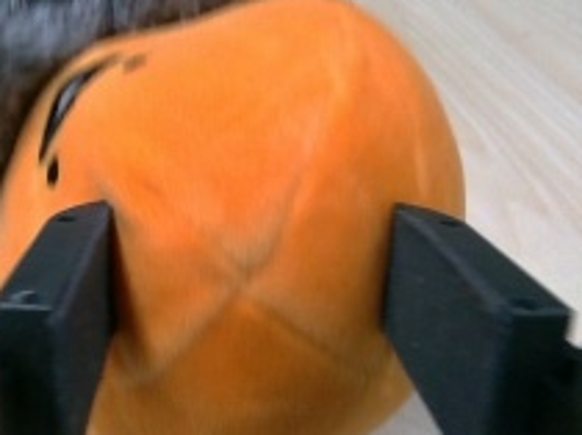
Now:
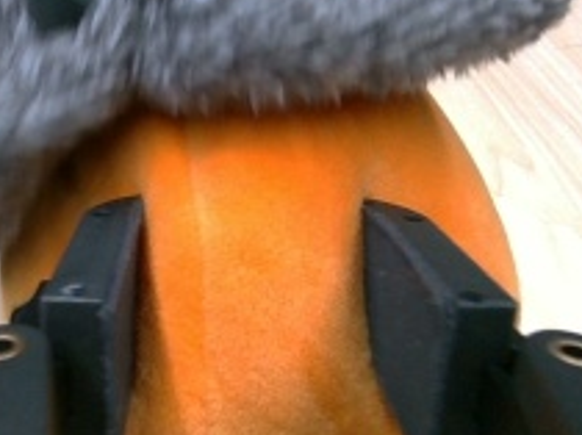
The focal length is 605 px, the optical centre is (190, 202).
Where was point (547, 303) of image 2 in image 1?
hidden
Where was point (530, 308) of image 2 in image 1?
hidden
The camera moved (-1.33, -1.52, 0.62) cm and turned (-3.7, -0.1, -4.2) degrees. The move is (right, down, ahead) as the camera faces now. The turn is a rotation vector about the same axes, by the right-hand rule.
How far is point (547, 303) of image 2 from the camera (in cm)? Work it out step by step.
Same point in image 1: hidden, so can't triangulate
Depth ≈ 20.6 cm
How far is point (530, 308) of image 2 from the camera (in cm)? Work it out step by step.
Same point in image 1: hidden, so can't triangulate
Depth ≈ 20.5 cm
